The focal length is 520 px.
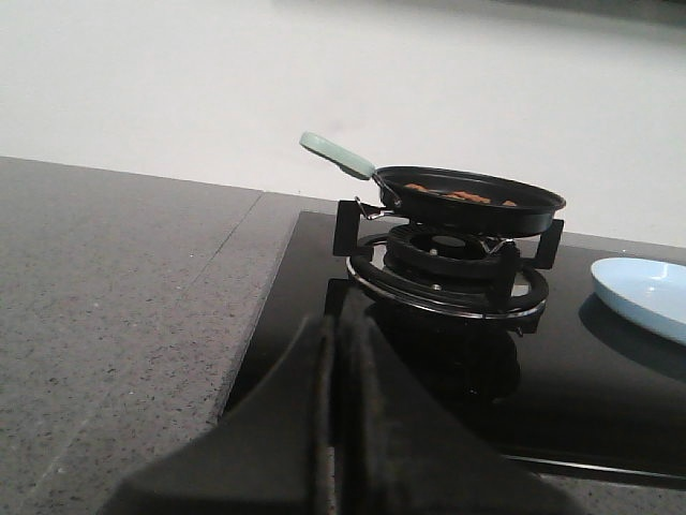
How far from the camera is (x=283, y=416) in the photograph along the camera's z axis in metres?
0.075

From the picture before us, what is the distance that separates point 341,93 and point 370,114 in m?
0.047

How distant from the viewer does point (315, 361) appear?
0.317ft

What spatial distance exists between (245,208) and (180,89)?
7.80 inches

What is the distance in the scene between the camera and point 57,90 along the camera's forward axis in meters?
0.703

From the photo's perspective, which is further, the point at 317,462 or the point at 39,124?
the point at 39,124

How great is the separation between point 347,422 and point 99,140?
731 millimetres

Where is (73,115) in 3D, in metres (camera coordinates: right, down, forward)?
(-0.364, -0.159, 0.713)

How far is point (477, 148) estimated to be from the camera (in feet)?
2.358

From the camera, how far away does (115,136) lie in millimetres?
721

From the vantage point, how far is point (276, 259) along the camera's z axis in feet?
1.600

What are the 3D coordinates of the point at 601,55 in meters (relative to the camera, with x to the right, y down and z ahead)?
(0.331, -0.229, 0.681)

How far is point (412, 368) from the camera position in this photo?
0.320m

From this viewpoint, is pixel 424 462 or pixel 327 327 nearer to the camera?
pixel 424 462

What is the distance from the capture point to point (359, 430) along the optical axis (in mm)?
83

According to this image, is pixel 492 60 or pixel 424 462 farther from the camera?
pixel 492 60

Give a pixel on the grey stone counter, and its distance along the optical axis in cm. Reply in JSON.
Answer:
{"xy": [118, 322], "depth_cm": 33.7}

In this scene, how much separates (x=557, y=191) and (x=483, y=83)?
184 millimetres
